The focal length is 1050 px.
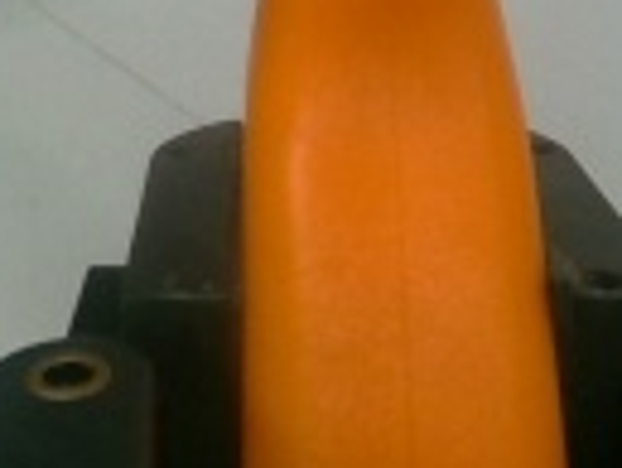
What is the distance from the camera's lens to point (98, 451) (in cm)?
6.5

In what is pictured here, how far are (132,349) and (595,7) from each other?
0.654ft

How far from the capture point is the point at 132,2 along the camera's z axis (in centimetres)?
28.8

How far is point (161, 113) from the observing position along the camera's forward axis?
26.3 centimetres

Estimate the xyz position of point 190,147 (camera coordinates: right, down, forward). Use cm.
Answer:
(-1.2, -0.9, 10.2)

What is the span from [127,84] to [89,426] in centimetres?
21.3

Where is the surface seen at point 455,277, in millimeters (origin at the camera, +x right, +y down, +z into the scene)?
(10, 3, 78)

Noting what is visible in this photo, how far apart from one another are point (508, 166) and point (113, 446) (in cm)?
3.8

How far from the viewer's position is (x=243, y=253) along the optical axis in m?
0.08

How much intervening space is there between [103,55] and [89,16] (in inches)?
0.66

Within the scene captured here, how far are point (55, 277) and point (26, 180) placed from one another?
0.03 metres

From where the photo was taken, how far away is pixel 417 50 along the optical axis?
0.09m

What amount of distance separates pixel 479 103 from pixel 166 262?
2.8 centimetres

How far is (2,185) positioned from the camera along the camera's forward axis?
0.862ft

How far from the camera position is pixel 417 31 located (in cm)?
8.7

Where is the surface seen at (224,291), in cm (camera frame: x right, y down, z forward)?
(-0.6, 0.4, 7.8)

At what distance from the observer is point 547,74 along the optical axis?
0.24m

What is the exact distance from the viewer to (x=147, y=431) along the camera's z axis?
0.07m
